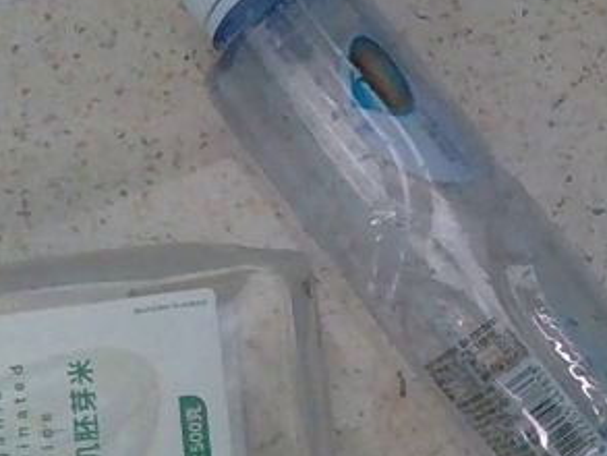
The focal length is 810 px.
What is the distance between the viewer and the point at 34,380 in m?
0.20

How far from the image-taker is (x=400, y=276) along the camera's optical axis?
0.21 metres

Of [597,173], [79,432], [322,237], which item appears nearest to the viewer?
[79,432]

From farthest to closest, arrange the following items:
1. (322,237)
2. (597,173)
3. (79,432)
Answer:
(597,173)
(322,237)
(79,432)

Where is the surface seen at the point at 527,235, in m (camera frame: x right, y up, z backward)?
(0.059, -0.002, -0.212)

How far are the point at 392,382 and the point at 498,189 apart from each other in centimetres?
7.2

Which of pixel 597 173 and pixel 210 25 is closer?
pixel 210 25

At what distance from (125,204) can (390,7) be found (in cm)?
10.8

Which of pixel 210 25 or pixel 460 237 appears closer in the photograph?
pixel 460 237

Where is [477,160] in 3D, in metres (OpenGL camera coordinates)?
(0.047, 0.018, -0.216)

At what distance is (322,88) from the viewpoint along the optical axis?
21.3 cm

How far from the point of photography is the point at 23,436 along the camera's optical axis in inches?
7.73

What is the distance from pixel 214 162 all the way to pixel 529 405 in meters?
0.12

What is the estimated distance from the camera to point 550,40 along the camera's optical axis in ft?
0.88

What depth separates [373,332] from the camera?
25.3cm

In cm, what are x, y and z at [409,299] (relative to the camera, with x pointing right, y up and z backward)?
(2.8, -1.8, -21.0)

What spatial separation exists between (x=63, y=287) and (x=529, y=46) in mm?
168

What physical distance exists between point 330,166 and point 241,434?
0.07 m

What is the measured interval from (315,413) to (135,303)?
2.05 inches

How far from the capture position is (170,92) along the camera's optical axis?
0.26m

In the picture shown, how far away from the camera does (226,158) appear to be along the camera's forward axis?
260 mm

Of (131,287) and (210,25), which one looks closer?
(131,287)

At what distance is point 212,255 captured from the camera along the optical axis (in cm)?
20.4
